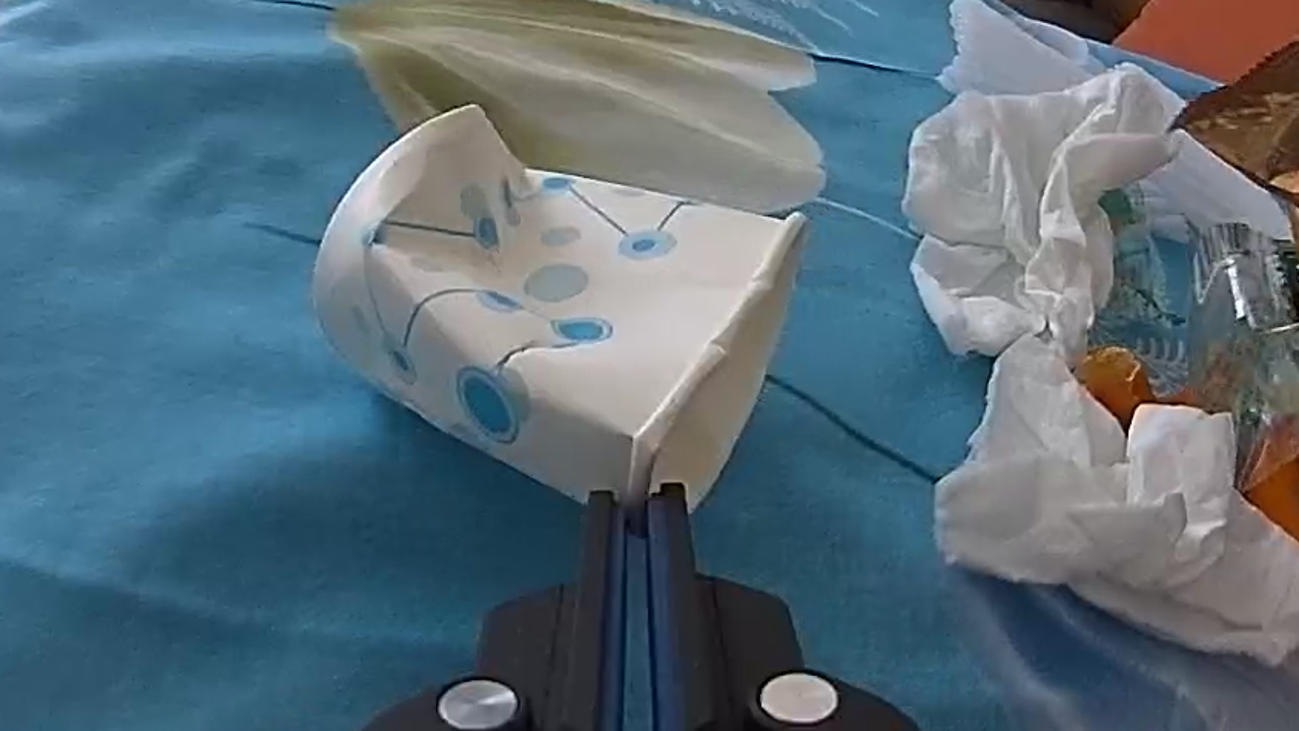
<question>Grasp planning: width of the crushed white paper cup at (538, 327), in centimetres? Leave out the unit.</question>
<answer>7.5</answer>
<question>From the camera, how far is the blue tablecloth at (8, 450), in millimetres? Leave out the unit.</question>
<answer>136</answer>
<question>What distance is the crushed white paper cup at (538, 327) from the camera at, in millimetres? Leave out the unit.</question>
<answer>140</answer>
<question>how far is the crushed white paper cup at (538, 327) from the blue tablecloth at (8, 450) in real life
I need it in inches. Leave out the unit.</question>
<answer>3.8</answer>
